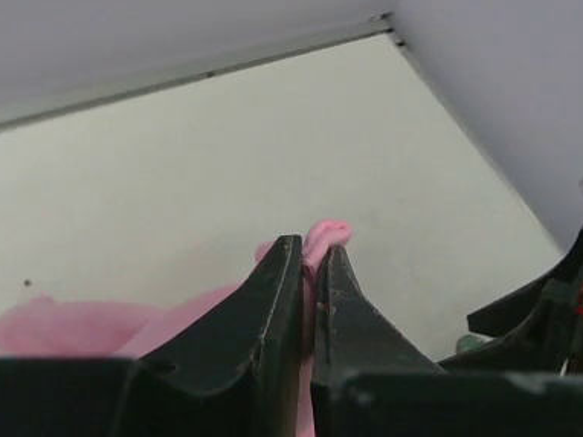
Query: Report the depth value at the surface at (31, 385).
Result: The camera sees the surface at (31, 385) at a depth of 3.5cm.
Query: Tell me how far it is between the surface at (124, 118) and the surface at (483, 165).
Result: The Euclidean distance from the surface at (124, 118) to the surface at (483, 165) measures 48.6cm.
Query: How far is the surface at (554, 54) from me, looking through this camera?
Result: In camera coordinates, the surface at (554, 54) has a depth of 76.3cm.
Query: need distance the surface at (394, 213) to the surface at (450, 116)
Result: In the real scene, the surface at (394, 213) and the surface at (450, 116) are separated by 22.1cm, point to point.
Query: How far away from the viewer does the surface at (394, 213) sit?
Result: Looking through the camera, the surface at (394, 213) is about 72.6cm away.
